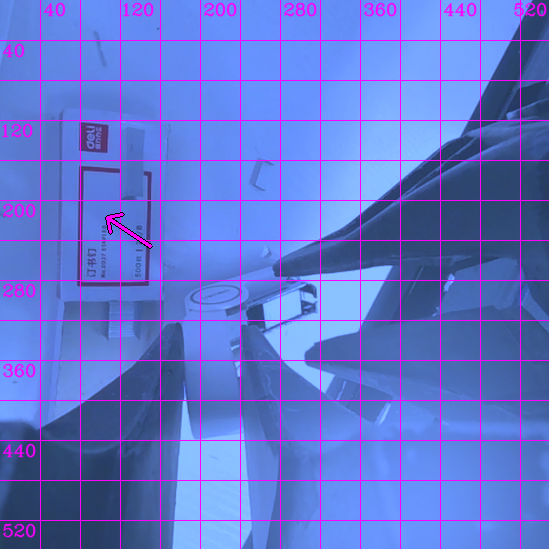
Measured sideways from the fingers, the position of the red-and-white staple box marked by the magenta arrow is 3.8 centimetres to the left.
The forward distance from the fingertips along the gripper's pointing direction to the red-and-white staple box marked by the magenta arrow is 4.8 centimetres.
